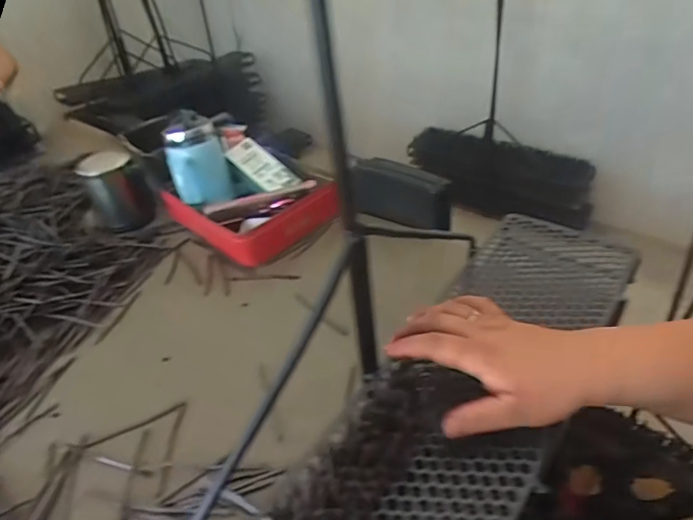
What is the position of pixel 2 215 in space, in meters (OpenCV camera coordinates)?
(-0.545, -0.070, 0.744)

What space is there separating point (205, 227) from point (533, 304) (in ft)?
1.50

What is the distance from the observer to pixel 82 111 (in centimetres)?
158.2

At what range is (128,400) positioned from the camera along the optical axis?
496 mm

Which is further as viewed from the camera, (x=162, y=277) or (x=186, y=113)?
(x=186, y=113)

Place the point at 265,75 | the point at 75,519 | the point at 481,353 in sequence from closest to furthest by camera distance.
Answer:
the point at 481,353, the point at 75,519, the point at 265,75

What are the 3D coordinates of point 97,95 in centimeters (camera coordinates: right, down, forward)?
(-80.9, -53.5, 152.7)

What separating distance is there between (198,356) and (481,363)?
332 millimetres

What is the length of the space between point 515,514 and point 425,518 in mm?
60

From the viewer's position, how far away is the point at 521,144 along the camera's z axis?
63.63 inches

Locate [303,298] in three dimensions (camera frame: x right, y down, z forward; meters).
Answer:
(-0.055, 0.050, 0.606)

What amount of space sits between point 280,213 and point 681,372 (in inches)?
20.18

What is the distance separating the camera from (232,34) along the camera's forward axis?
1.72 m

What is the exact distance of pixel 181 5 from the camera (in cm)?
143.4

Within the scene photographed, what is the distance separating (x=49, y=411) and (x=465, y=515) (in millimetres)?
426

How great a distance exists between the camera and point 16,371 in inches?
20.78

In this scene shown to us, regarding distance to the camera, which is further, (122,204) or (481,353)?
(122,204)

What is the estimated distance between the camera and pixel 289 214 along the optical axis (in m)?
0.69

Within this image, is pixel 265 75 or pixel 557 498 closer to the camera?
pixel 557 498

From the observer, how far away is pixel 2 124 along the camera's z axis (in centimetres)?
90.5

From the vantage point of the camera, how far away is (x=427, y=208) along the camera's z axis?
0.74m

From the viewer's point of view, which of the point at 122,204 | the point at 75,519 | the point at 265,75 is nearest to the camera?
the point at 75,519

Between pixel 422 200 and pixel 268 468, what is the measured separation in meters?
0.44
